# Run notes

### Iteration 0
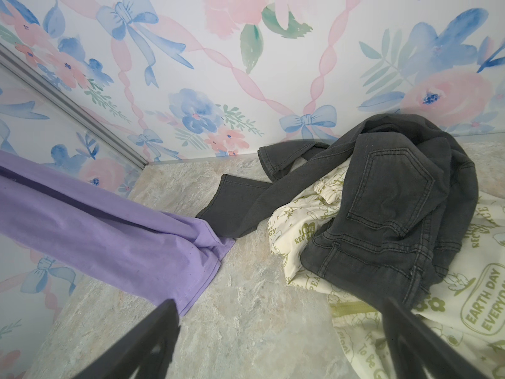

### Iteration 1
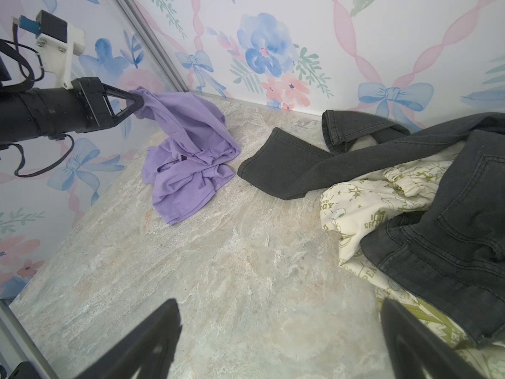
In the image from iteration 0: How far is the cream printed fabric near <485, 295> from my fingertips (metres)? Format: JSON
{"answer_m": 0.283}

